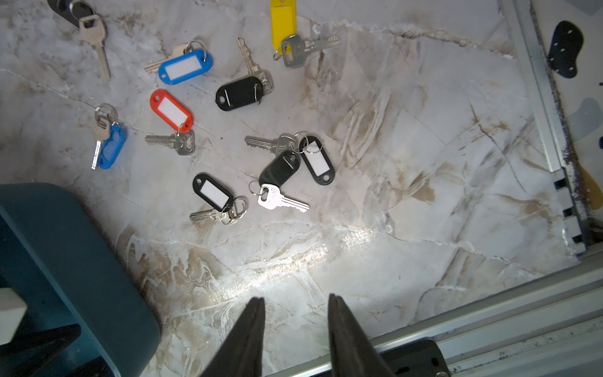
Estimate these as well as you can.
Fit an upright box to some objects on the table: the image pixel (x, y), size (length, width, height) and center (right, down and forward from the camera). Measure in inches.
1. blue key tag: [179, 69], [1.8, 0.8, 0.7], [-4.2, -4.1, 7.6] in

